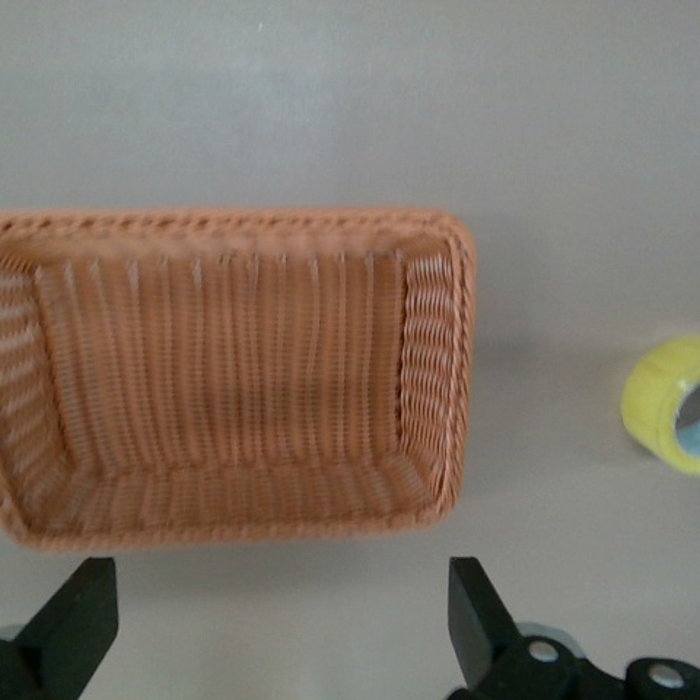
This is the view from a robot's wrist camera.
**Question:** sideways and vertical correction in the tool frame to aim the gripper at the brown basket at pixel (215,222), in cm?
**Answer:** left by 5.5 cm, up by 12.9 cm

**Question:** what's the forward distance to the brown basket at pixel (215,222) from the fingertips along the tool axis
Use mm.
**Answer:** 200 mm

